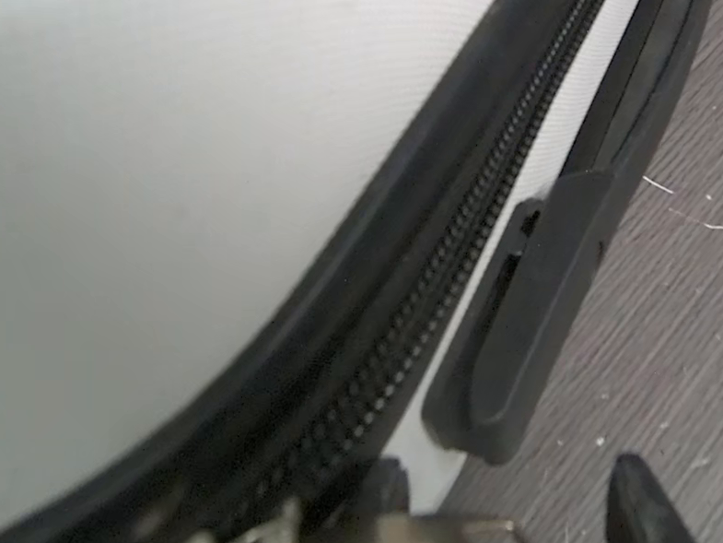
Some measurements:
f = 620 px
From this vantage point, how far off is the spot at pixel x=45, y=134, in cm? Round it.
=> Roughly 5 cm from the viewpoint.
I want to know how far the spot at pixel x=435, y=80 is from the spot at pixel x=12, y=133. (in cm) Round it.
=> Looks like 4 cm.
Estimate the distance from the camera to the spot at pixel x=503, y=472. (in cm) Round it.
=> I'd estimate 18 cm.
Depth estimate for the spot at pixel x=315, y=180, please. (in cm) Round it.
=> It's about 7 cm away.
